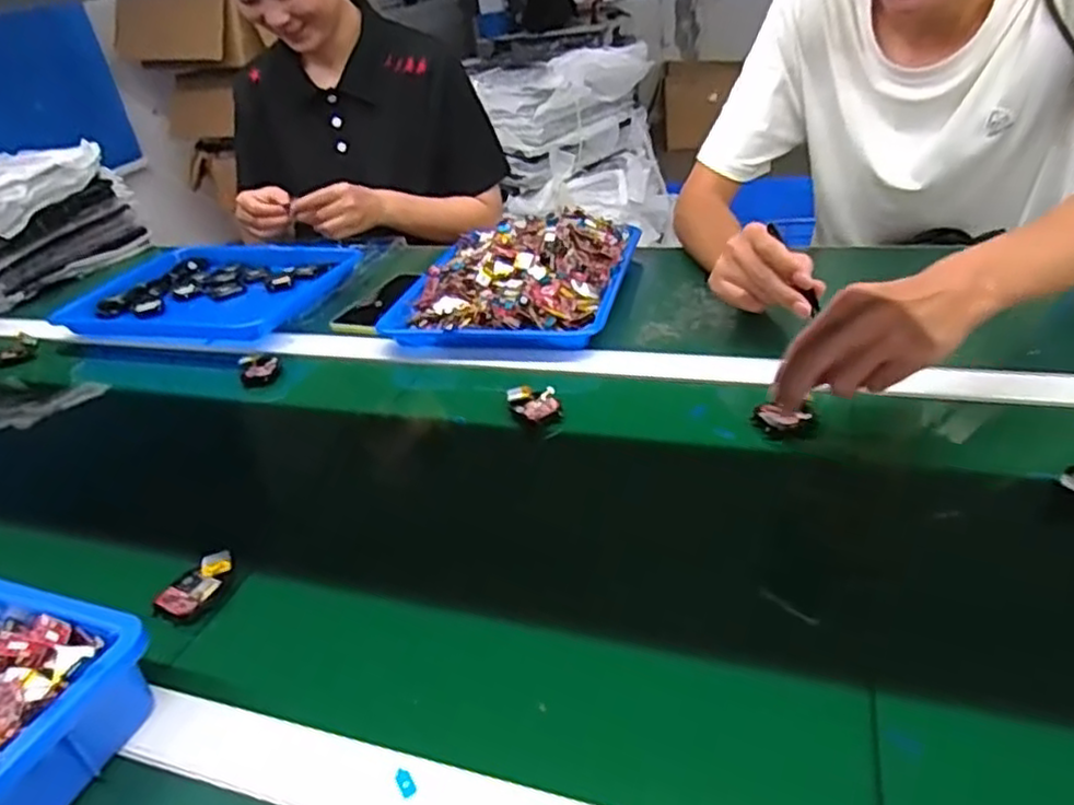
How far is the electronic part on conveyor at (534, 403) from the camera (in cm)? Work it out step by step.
Edge pixels: (508, 405), (561, 405)
Physical size ≈ 4.8 cm
Size in pixels = 561 - 508 = 53 px
Focal length ≈ 730 px
Depth = focal length · physical size / size in pixels = 730 · 4.8 / 53 = 66.1 cm
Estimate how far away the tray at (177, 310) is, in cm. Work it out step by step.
Edge pixels: (49, 318), (360, 252)
Physical size ≈ 41.6 cm
Size in pixels = √((360 - 49)² + (318 - 252)²) = 318 px
Depth = focal length · physical size / size in pixels = 730 · 41.6 / 318 = 95.5 cm
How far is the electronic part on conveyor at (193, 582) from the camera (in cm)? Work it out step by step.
Edge pixels: (156, 612), (230, 551)
Physical size ≈ 6.7 cm
Size in pixels = √((230 - 156)² + (612 - 551)²) = 96 px
Depth = focal length · physical size / size in pixels = 730 · 6.7 / 96 = 50.9 cm
